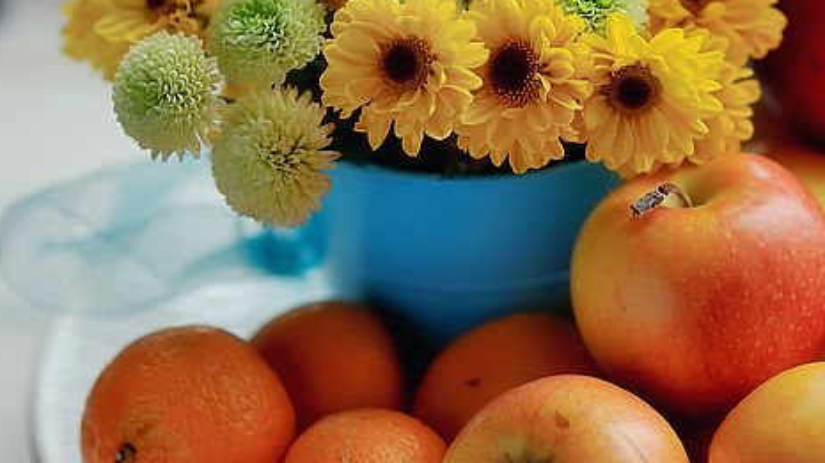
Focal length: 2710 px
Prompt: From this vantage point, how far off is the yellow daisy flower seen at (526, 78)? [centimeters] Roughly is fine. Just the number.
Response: 72

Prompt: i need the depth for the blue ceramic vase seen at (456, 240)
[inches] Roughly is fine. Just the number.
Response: 31

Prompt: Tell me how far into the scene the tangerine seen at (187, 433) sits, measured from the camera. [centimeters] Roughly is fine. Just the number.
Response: 74

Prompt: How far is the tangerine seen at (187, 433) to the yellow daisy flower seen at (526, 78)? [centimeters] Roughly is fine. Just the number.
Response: 14

